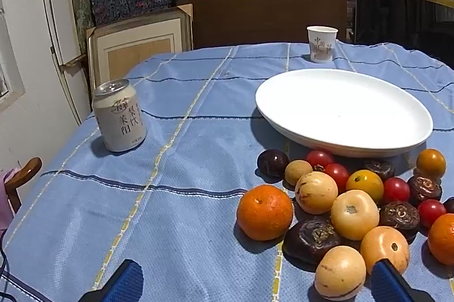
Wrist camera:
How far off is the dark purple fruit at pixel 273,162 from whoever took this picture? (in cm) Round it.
29 cm
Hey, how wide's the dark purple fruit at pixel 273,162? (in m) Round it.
0.03 m
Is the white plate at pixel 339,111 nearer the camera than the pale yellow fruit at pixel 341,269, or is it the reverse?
the pale yellow fruit
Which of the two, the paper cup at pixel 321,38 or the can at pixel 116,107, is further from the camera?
the paper cup
